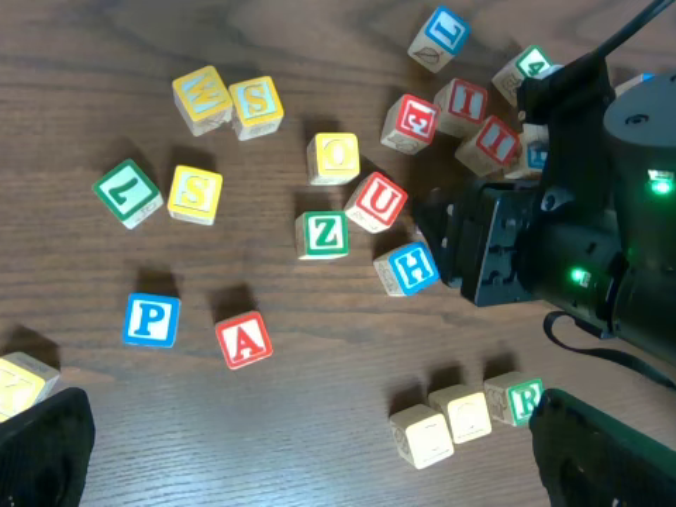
the camera and the point at (x=317, y=469) less than 180 millimetres apart?
=> No.
How far does the camera sit from the point at (x=293, y=113)?
=> Approximately 343 millimetres.
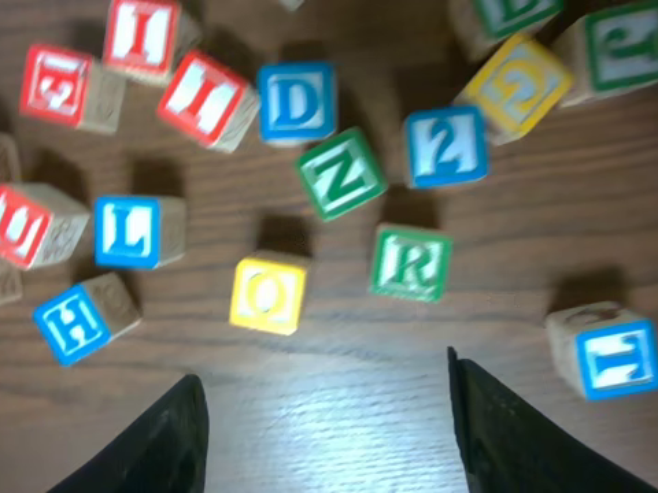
the camera and the point at (x=237, y=369) less than 330 millimetres apart?
=> Yes.
How far does the camera sit from the point at (x=262, y=284)?
=> Approximately 192 millimetres.
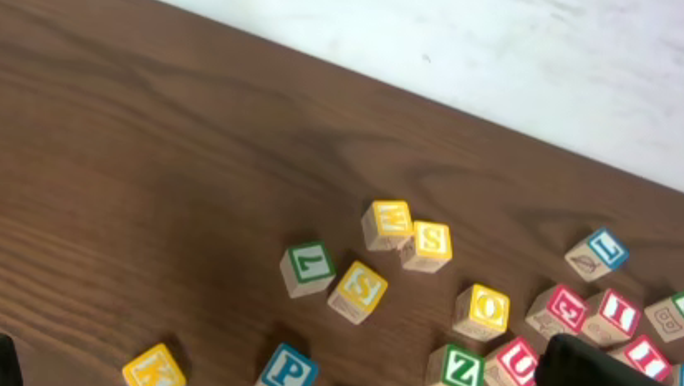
the camera and the point at (x=327, y=158) less than 300 millimetres apart?
=> No.
How far does the camera sit from the point at (x=383, y=259)?
=> Approximately 454 millimetres.
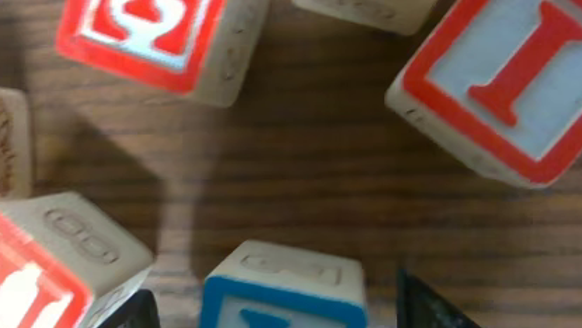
the camera and the point at (x=358, y=60) less than 270 millimetres apart?
=> Yes.
How far does the camera sit from the point at (x=550, y=243)?
=> Approximately 104 millimetres.
